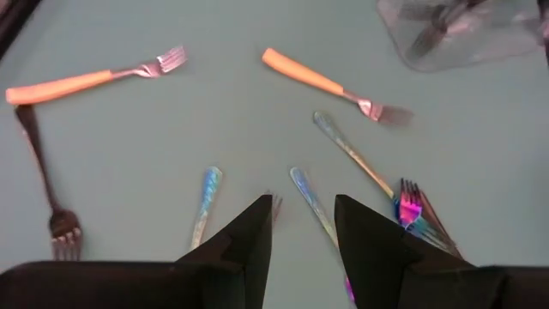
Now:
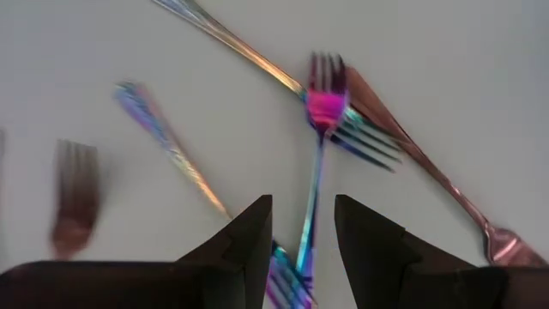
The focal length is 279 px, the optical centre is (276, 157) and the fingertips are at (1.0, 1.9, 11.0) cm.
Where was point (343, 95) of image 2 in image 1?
[418, 207]
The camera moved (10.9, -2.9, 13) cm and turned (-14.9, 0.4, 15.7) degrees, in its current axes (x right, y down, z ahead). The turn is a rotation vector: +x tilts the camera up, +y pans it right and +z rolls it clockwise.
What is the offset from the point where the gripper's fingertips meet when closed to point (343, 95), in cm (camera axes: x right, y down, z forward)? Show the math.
In image 1: (418, 207)
Lens distortion: small
Corrected for the turn = (418, 207) rotated by (14.9, -0.4, -15.7) degrees = (415, 95)
Shift in x = 415 - 343 = 72 px
Pixels from centre = 415 - 276 = 139 px
Depth = (focal length × move right - pixels from centre × move ahead) / shift = (279 × 10.9 - 139 × 13) / 72 = (3041.1 - 1807) / 72 = 1234.1 / 72 = 17.1 cm
Right of the camera = (x - centre x) × depth / focal length = (343 - 276) × 17.1 / 279 = 4.1 cm
Down from the camera = (y - centre y) × depth / focal length = (95 - 157) × 17.1 / 279 = -3.8 cm
Offset = (right, down, depth) - fingertips = (4.1, -3.8, 17.1) - (1.0, 1.9, 11.0) = (3.1, -5.7, 6.1) cm
If I closed now, would that point be between the fingertips? no
